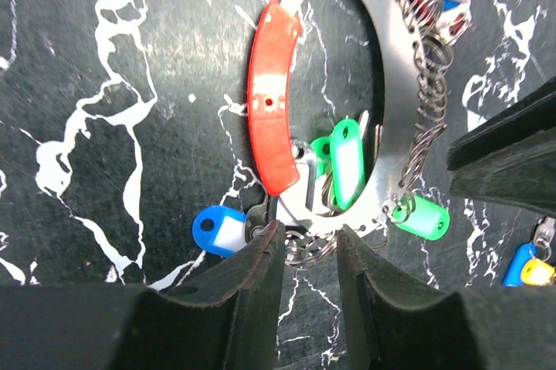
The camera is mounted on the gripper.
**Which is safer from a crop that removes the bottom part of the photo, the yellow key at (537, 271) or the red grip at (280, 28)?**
the red grip

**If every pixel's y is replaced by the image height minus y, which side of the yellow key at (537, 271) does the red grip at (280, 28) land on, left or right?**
left

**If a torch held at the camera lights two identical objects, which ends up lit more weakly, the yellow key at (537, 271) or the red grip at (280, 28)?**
the yellow key

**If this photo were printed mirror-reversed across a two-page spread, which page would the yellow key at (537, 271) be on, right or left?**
left

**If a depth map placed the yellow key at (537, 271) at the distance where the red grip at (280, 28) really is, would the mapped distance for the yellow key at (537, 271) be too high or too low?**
too low

